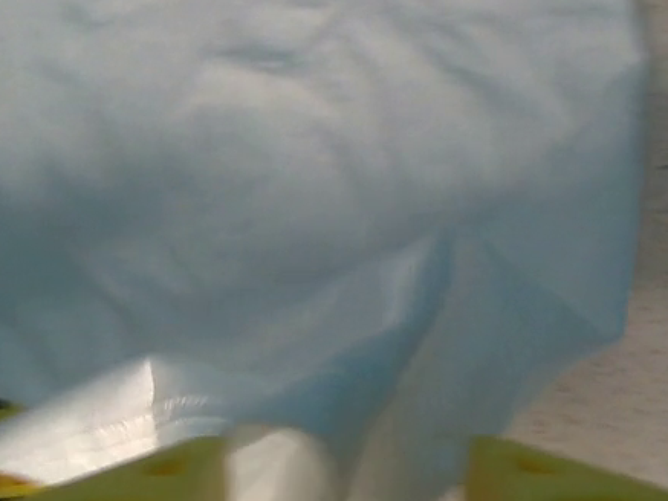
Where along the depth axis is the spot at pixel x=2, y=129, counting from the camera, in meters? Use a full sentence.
The range from the camera to the spot at pixel x=2, y=129 is 0.413m.
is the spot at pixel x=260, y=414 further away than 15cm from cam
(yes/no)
Yes.
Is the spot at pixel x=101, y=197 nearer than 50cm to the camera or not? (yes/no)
Yes.
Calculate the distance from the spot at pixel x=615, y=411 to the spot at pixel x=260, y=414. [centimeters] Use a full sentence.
The 3D distance between the spot at pixel x=615, y=411 and the spot at pixel x=260, y=414 comes to 14.9cm.
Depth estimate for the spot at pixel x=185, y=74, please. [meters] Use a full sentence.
From where the picture was taken, the spot at pixel x=185, y=74 is about 0.363m away.
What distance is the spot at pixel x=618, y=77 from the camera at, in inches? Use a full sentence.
In camera coordinates, the spot at pixel x=618, y=77 has a depth of 10.5in.
